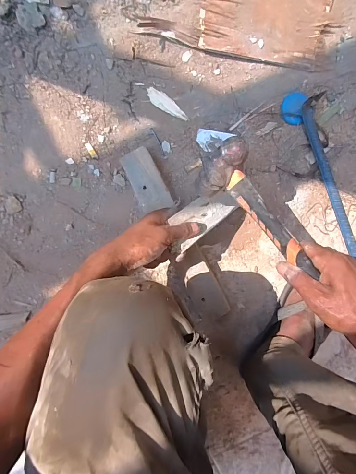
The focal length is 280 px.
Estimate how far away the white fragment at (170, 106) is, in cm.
48.7
